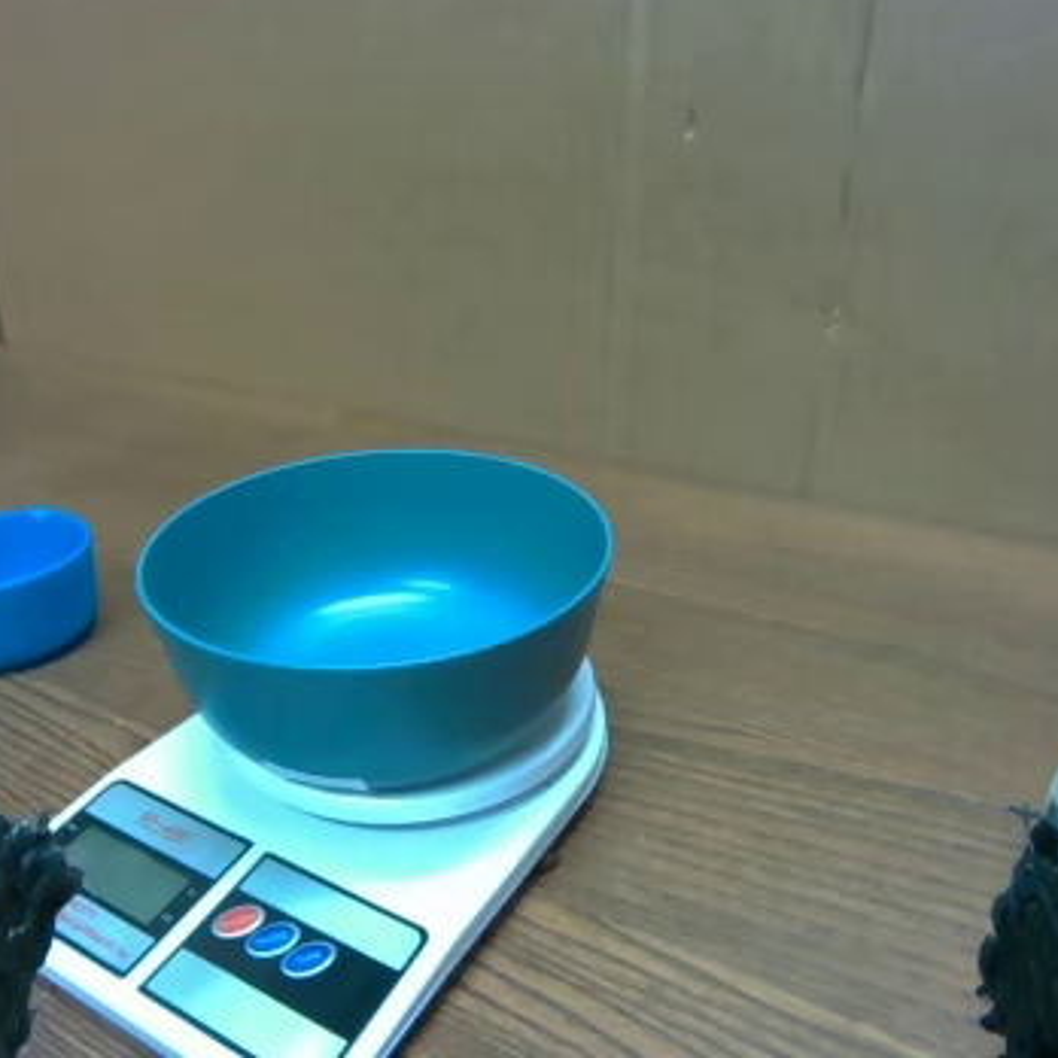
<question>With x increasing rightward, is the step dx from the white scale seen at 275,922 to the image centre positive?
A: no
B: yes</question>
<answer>B: yes</answer>
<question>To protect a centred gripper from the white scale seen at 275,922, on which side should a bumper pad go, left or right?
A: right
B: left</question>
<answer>B: left</answer>
